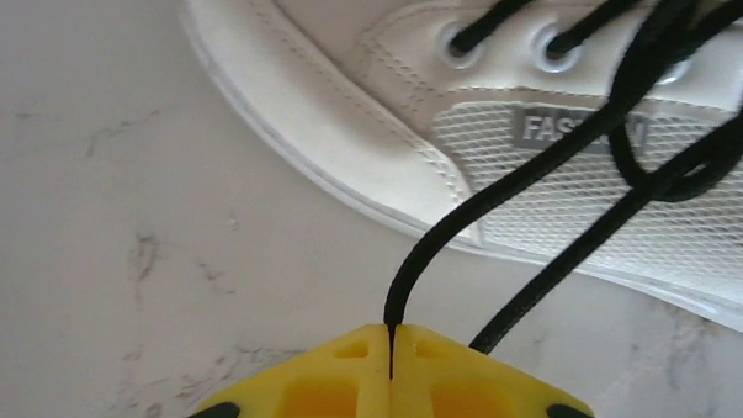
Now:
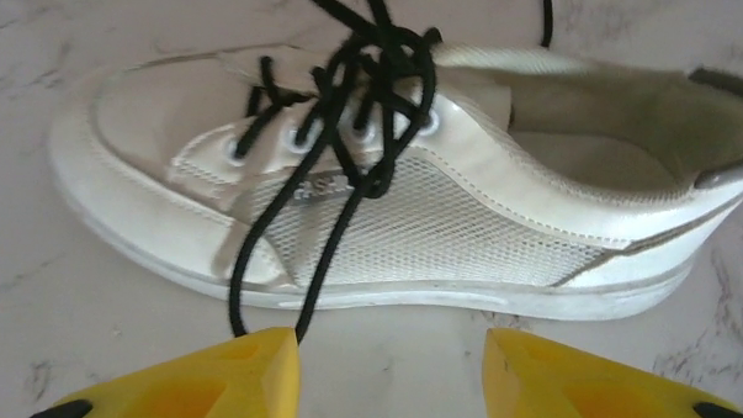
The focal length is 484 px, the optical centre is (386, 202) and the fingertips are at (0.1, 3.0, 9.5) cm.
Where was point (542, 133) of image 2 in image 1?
out of view
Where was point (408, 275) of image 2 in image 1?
[628, 268]
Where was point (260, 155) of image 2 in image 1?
[489, 61]
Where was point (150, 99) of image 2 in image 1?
out of view
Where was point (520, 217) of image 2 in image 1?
out of view
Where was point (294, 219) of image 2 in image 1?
[511, 164]
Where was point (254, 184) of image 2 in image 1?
[469, 100]
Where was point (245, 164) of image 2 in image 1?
[464, 68]
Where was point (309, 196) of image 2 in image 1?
[544, 139]
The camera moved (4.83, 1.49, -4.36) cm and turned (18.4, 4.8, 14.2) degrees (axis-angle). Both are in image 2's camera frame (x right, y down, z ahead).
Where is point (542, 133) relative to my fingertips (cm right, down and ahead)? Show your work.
In image 1: out of view, so can't triangulate
Depth by eye ≈ 18.7 cm
Right of the camera = (x - centre x) * depth / focal length = (542 - 386) * 18.7 / 484 = 6.0 cm
Down from the camera = (y - centre y) * depth / focal length = (133 - 202) * 18.7 / 484 = -2.7 cm
From the fingertips = (right, down, depth) - fingertips = (6.0, -2.7, 18.7) - (0.1, 3.0, 9.5) = (5.9, -5.7, 9.2) cm
Is that point where the fingertips would close? no
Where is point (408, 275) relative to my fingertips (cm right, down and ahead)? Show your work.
In image 1: (628, 268)
Lens distortion: small
Without the rotation = (628, 268) rotated by (-18.4, -4.8, -14.2) degrees = (625, 369)
Disparity in x = 625 - 408 = 217 px
Pixels from centre = 625 - 386 = 239 px
Depth = (focal length * move right - pixels from centre * move ahead) / disparity = (484 * 4.83 - 239 * (-4.36)) / 217 = (2337.72 - (-1042.04)) / 217 = 3379.76 / 217 = 15.6 cm
Right of the camera = (x - centre x) * depth / focal length = (408 - 386) * 15.6 / 484 = 0.7 cm
Down from the camera = (y - centre y) * depth / focal length = (275 - 202) * 15.6 / 484 = 2.4 cm
From the fingertips = (right, down, depth) - fingertips = (0.7, 2.4, 15.6) - (0.1, 3.0, 9.5) = (0.6, -0.6, 6.1) cm
Is that point where the fingertips would close? no
